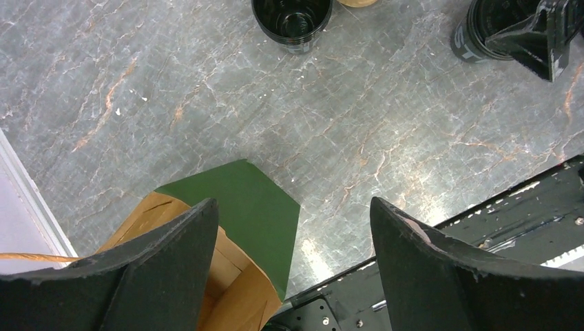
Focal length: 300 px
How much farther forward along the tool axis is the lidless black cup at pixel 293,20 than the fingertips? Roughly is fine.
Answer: 33 centimeters
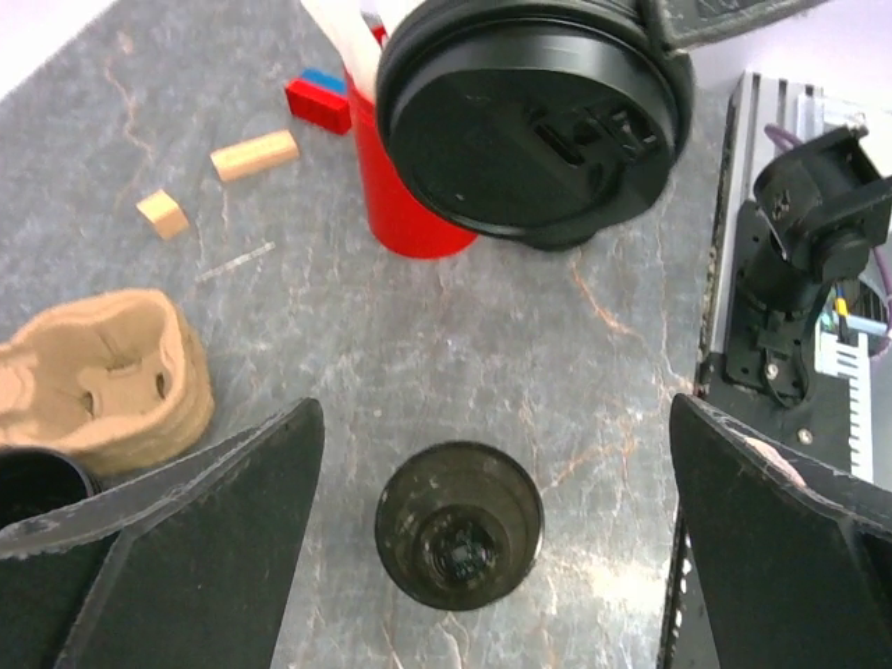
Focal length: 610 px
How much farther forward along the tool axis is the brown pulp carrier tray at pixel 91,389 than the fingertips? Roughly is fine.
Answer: 15 centimeters
